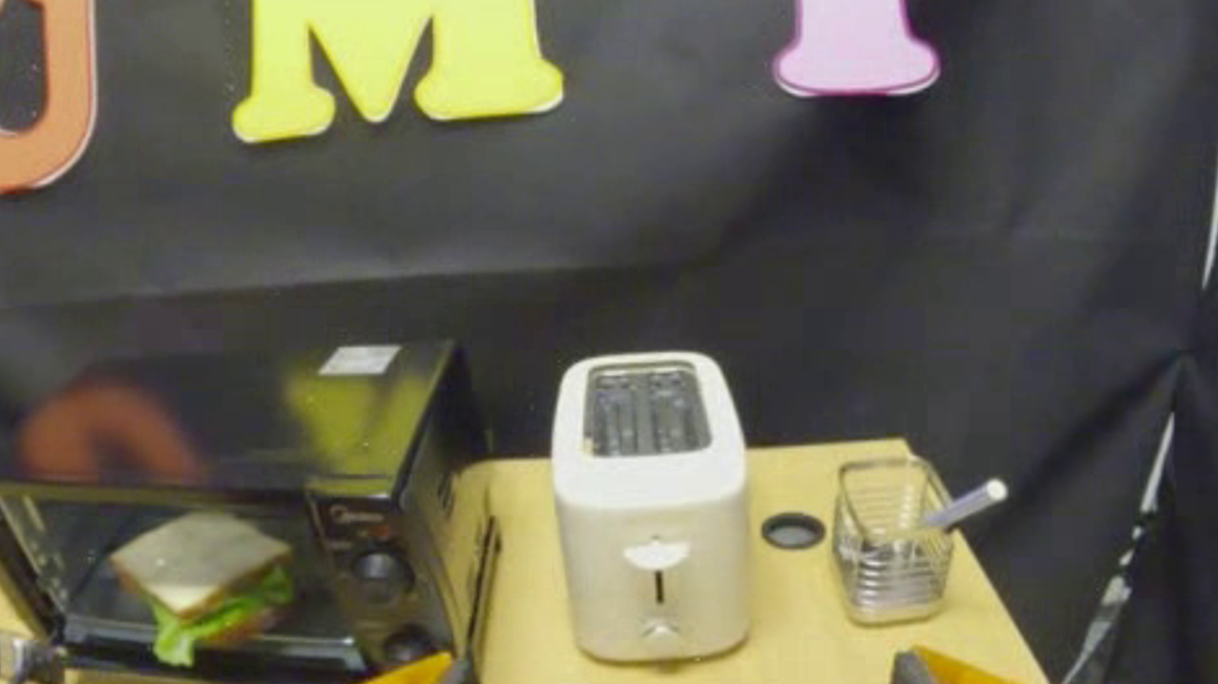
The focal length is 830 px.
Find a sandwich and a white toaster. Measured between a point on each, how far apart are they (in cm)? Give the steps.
Sandwich: at (206, 566), depth ~ 50.7 cm
White toaster: at (654, 475), depth ~ 49.6 cm
Difference in the image plane ~ 32.8 cm
Depth difference = 50.7 - 49.6 = 1.1 cm
Total distance = sqrt(difference in the image plane**2 + depth difference**2) = sqrt(32.8**2 + 1.1**2) = 32.8 cm
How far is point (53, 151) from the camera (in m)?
0.744
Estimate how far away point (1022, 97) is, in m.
0.777
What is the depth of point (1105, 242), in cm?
83.2
